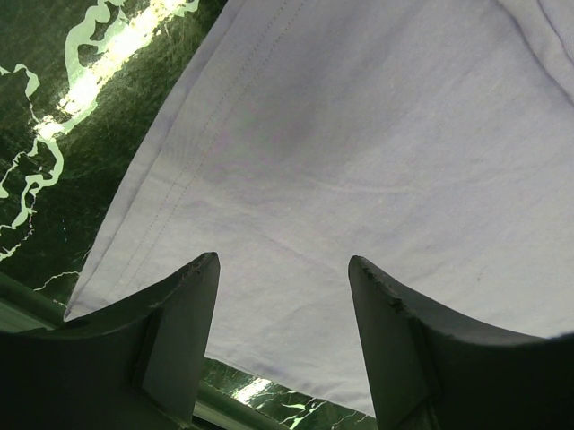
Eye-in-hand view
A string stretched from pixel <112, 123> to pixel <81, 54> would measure 0.03 metres.
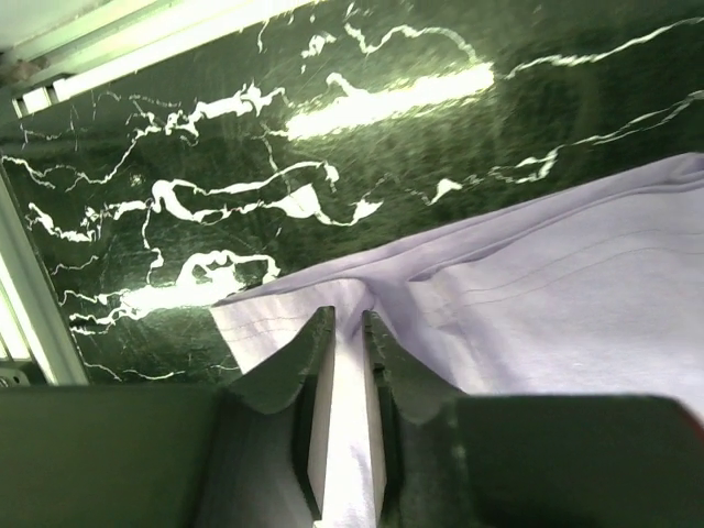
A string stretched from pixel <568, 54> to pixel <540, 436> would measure 0.14 metres.
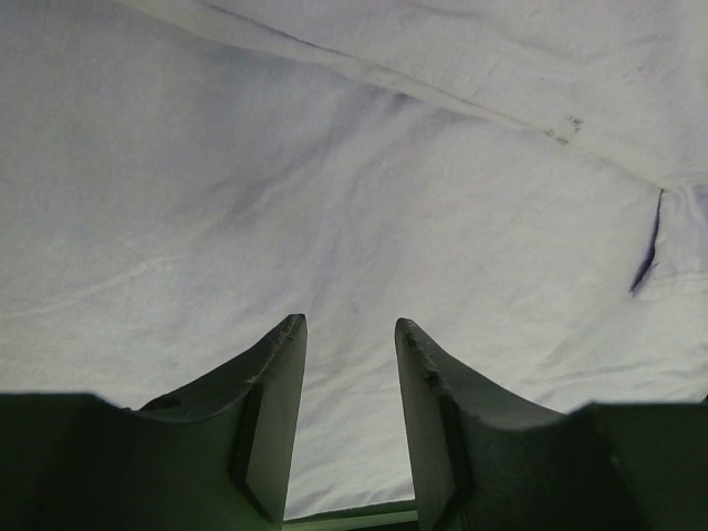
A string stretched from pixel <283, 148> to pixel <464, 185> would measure 0.10 metres.
